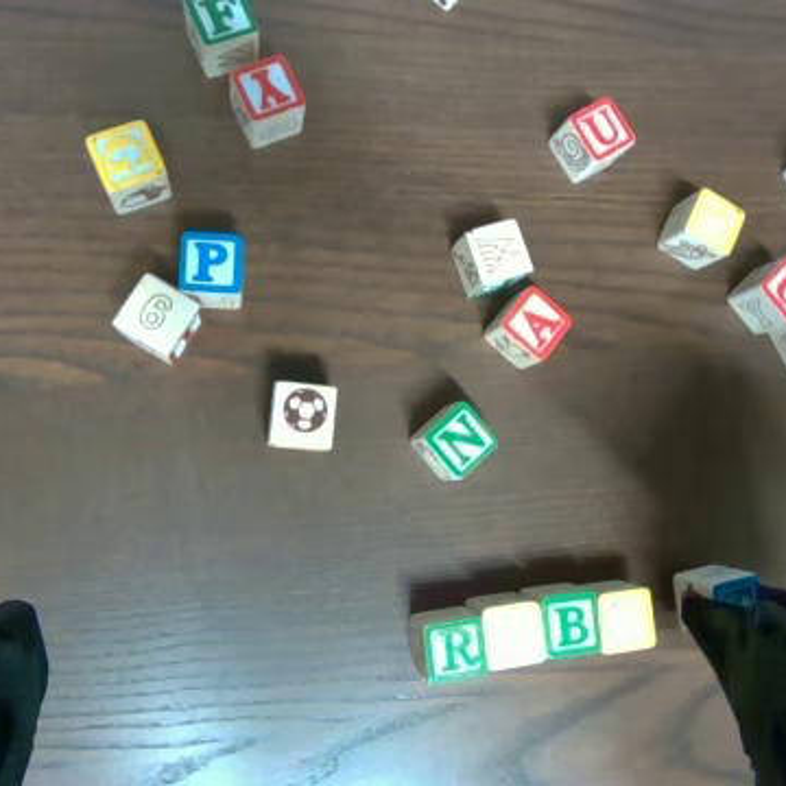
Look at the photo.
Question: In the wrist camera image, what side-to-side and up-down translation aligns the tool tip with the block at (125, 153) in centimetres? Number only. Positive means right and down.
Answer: (-12.2, -2.6)

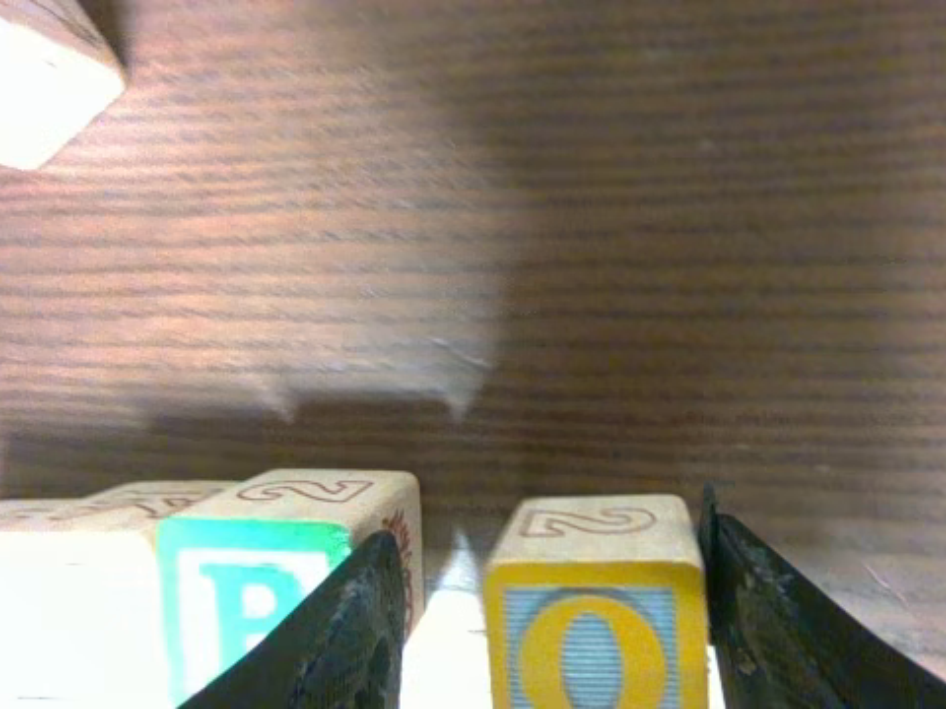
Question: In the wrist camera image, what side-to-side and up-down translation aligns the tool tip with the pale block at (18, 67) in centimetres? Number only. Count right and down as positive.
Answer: (-8.6, -7.0)

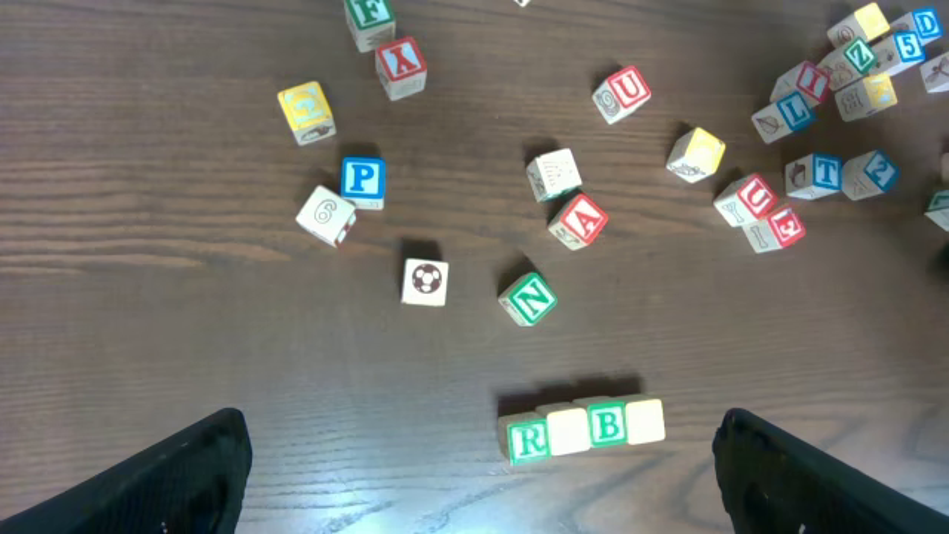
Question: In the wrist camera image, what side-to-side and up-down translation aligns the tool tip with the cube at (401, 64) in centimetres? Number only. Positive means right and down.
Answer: (-5.7, -5.0)

